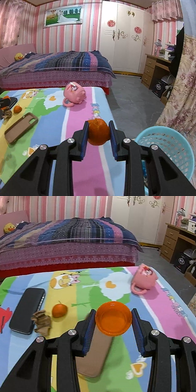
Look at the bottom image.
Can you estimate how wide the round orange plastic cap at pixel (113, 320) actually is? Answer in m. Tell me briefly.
Somewhere near 0.039 m.

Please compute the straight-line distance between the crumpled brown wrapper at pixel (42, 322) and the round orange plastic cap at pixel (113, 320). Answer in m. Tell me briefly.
~0.189 m

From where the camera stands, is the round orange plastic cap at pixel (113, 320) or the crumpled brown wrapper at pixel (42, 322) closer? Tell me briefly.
The round orange plastic cap, I think.

